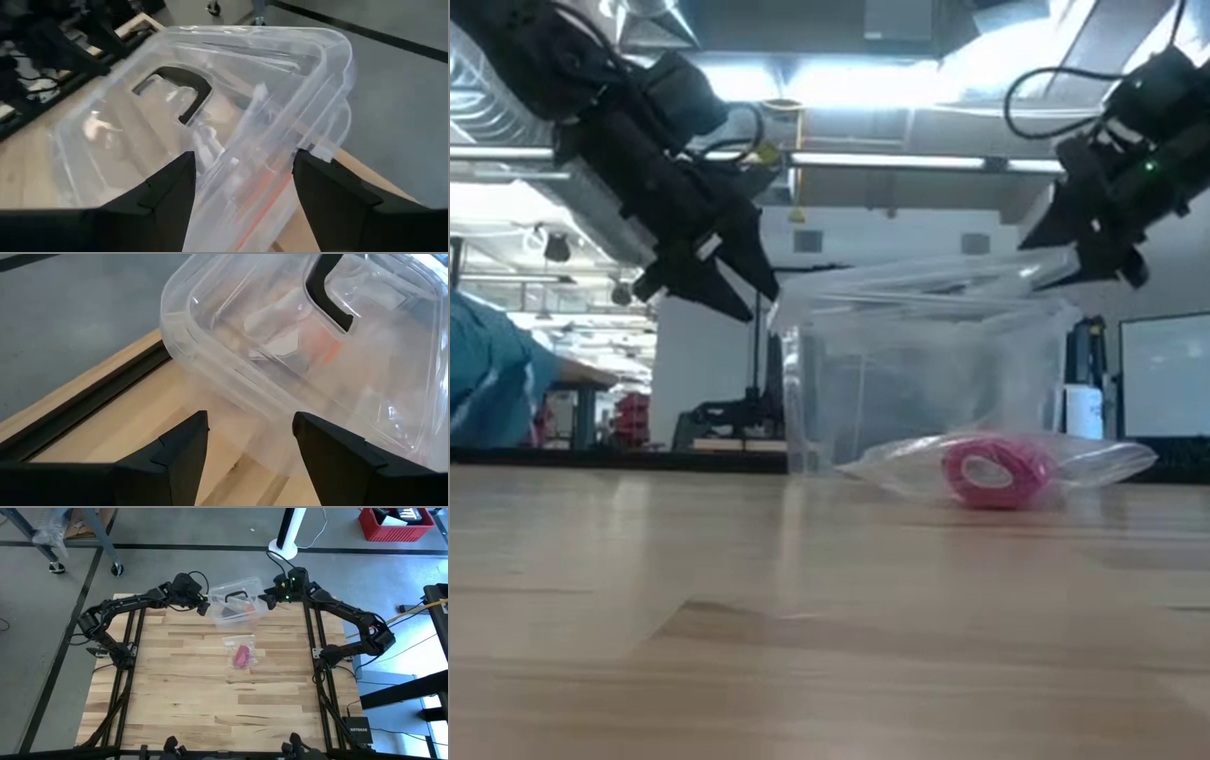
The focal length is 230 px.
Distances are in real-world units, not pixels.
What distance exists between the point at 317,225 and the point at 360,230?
2.4cm

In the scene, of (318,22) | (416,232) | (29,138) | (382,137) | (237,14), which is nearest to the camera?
(416,232)

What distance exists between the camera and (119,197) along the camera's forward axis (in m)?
0.064

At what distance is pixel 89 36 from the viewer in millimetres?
304

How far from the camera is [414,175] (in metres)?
0.906

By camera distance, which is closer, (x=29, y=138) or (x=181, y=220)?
(x=181, y=220)

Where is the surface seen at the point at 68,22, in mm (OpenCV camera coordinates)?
(-181, -121, 265)

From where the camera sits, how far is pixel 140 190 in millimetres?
67

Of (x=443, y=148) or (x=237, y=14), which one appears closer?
(x=443, y=148)

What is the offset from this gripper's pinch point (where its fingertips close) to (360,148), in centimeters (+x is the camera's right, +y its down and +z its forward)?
(61.8, 8.8, 91.5)

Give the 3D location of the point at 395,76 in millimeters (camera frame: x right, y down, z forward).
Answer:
(897, -256, 1169)

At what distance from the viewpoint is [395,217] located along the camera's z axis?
5.0cm

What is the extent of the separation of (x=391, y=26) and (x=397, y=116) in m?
0.661

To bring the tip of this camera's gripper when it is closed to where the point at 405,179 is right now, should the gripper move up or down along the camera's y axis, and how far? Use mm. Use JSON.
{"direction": "down", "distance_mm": 201}

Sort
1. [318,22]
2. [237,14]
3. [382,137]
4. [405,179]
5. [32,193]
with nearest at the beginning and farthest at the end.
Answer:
1. [32,193]
2. [405,179]
3. [382,137]
4. [318,22]
5. [237,14]

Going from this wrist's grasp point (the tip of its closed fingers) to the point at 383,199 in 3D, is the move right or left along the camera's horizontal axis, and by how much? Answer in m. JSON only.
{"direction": "right", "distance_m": 0.033}

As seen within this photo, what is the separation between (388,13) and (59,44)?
5.914ft

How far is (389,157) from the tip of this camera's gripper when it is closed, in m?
1.123

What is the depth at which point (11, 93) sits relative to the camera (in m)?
0.517

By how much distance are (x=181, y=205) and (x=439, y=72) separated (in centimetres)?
151.5

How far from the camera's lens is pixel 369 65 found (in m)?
1.250

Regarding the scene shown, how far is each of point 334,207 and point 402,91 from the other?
1.356 metres

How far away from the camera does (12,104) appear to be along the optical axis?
537mm

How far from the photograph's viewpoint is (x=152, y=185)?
0.070 meters

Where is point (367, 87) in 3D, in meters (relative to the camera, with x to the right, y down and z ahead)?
(0.761, -0.196, 1.179)

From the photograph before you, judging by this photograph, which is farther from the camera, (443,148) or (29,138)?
(443,148)

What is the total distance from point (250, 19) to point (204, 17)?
1.596 ft
